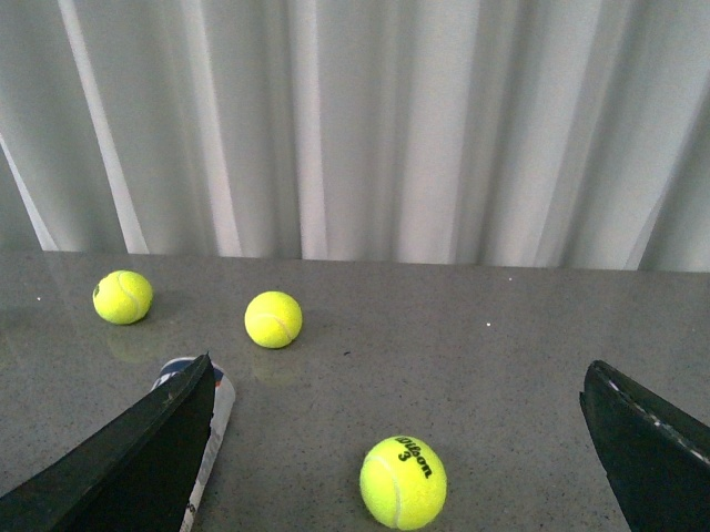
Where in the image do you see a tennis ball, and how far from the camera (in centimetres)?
(x=402, y=482), 31.6 centimetres

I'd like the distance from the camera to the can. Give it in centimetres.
44.1

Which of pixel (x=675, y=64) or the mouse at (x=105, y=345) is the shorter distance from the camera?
not in frame

